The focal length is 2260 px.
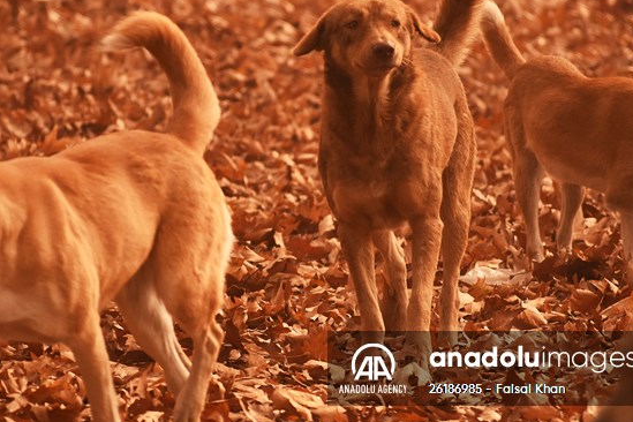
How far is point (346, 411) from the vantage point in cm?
1182

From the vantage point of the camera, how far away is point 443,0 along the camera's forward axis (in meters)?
14.9

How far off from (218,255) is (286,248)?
4.79 meters

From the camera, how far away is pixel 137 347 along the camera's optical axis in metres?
13.4

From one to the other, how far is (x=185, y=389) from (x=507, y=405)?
182 centimetres

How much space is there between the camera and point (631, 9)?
28.4 meters

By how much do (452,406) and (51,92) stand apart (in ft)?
38.3

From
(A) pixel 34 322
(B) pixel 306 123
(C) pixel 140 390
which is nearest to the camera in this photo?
(A) pixel 34 322

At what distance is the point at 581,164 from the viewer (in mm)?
14904

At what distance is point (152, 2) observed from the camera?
94.5 feet

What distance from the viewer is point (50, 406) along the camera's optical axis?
11.3 meters

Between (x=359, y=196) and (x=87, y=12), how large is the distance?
51.5 ft

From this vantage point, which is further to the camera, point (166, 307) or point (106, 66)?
point (106, 66)

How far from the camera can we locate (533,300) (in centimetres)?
1427

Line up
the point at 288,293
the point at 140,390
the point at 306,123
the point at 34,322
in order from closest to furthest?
the point at 34,322 < the point at 140,390 < the point at 288,293 < the point at 306,123

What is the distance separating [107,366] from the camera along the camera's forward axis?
996 cm

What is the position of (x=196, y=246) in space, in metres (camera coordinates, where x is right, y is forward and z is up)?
(-0.59, 11.14, -0.17)

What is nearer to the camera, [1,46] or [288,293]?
[288,293]

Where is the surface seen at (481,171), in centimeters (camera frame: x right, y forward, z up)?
(145, 1993, 35)

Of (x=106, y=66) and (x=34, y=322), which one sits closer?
(x=34, y=322)

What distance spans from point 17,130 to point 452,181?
780 cm

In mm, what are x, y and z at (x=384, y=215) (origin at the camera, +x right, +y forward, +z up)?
(388, 12944, -23)

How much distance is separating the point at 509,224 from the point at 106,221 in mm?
7464
